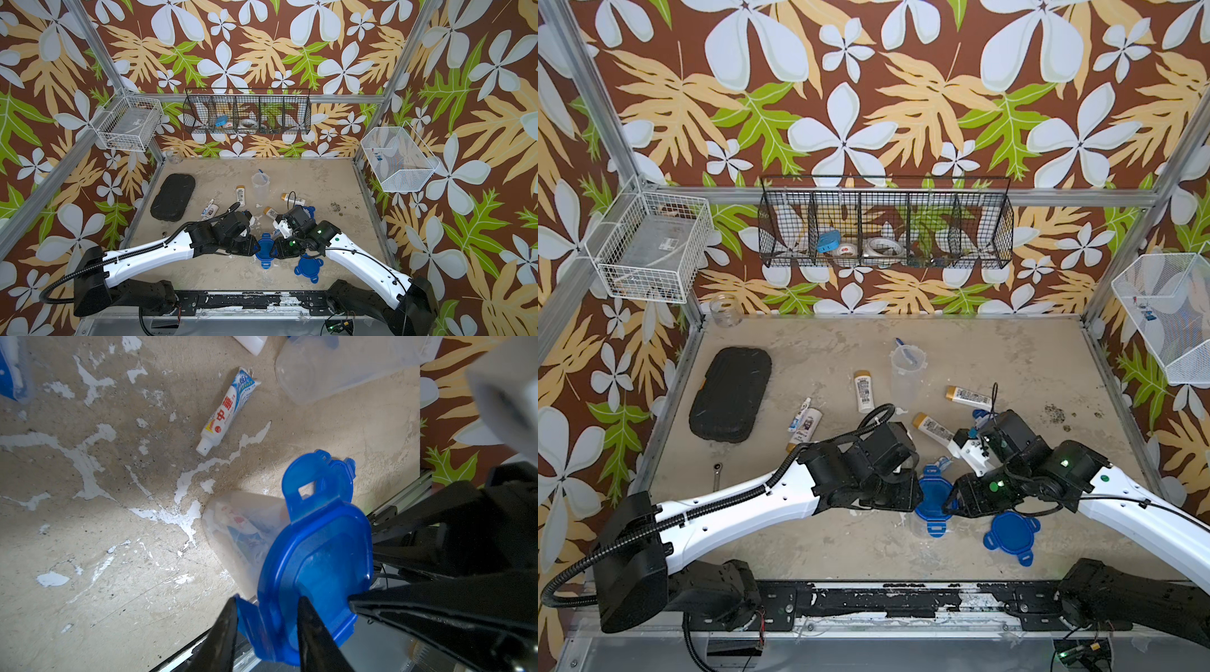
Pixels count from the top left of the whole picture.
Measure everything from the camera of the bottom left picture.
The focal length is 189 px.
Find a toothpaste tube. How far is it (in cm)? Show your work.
Position in the image: (227, 411)
Edge pixels: (198, 452), (251, 373)
Span in the image = √((251 − 198)² + (452 − 373)²) = 95 px
True span ≈ 9.6 cm
Distance = focal length × true span / span in the image = 189 × 9.6 / 95 = 19.1 cm
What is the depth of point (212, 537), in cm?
18.9
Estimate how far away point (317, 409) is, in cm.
27.1
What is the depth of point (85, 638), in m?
0.167
